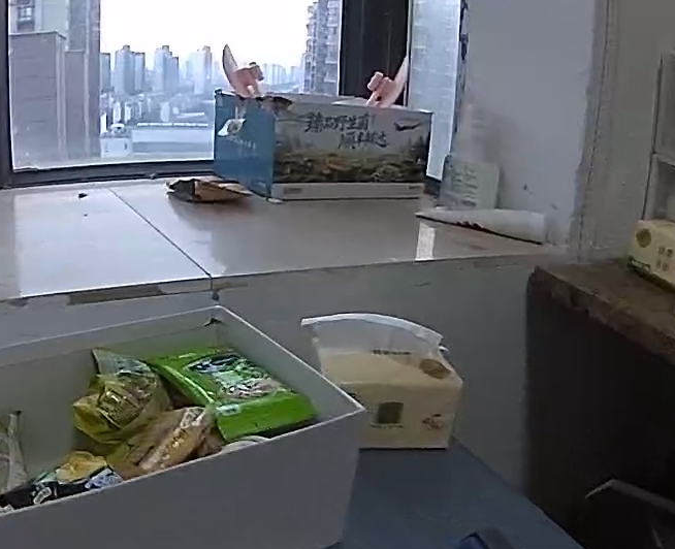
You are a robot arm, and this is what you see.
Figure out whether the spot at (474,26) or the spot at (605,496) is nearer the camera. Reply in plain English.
The closer one is the spot at (605,496).

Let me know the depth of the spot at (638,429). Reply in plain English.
123.8 centimetres.

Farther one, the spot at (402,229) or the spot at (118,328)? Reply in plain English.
That's the spot at (402,229).

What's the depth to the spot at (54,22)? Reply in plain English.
Close to 95.6 centimetres.

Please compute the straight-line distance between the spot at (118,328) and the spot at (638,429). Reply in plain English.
About 114.9 centimetres.

